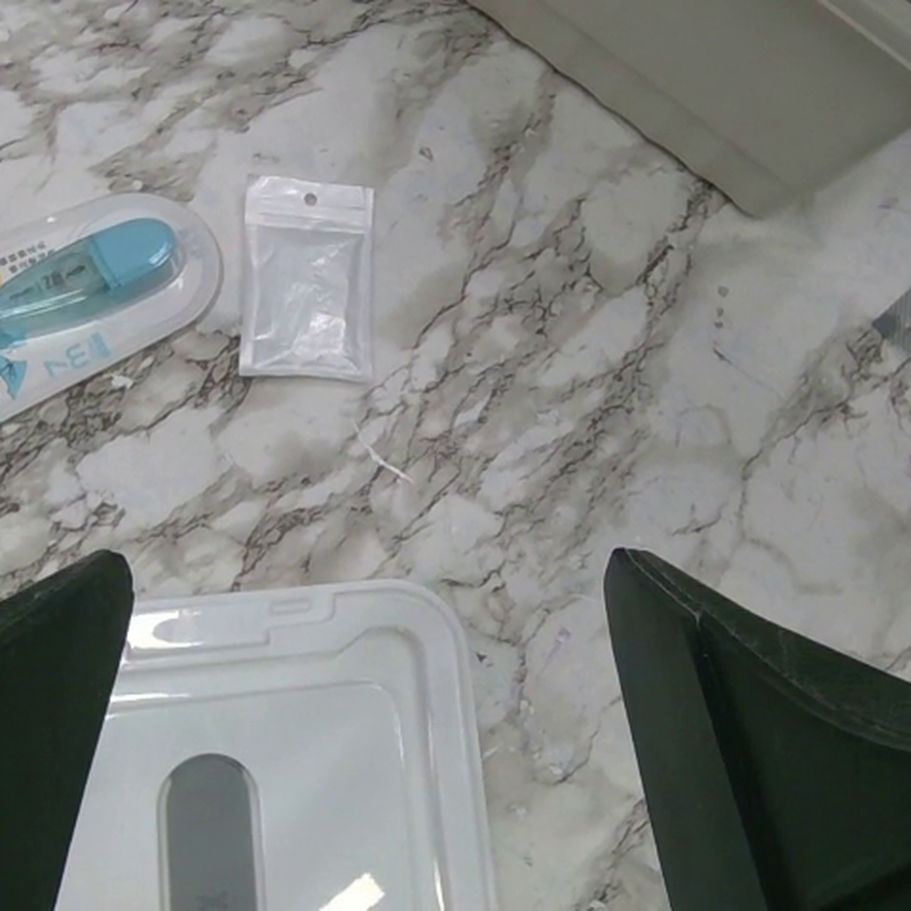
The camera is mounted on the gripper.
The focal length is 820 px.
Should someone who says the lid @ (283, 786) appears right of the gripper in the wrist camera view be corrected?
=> Yes.
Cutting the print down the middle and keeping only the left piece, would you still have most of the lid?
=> Yes.
